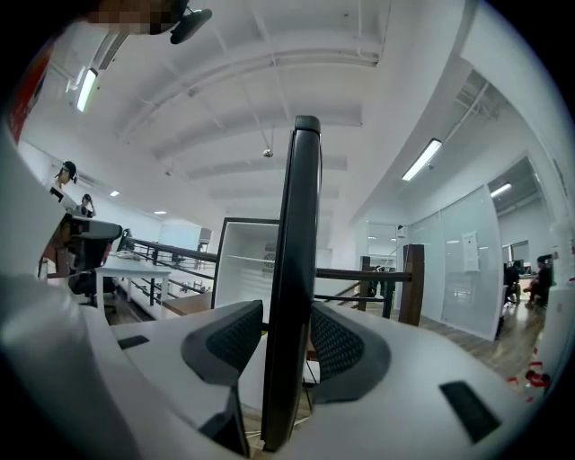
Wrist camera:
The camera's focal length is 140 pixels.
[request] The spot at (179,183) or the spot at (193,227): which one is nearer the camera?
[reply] the spot at (179,183)
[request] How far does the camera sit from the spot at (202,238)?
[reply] 6.46 meters
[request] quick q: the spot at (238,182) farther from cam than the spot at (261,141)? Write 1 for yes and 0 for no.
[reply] 1
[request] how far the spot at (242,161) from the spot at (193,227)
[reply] 4.76 meters
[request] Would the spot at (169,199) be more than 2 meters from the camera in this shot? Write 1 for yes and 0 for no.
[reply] 1
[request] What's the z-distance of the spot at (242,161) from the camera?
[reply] 3.84 meters
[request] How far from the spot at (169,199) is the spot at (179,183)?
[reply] 1.09 meters
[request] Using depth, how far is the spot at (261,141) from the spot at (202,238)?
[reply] 5.76 meters
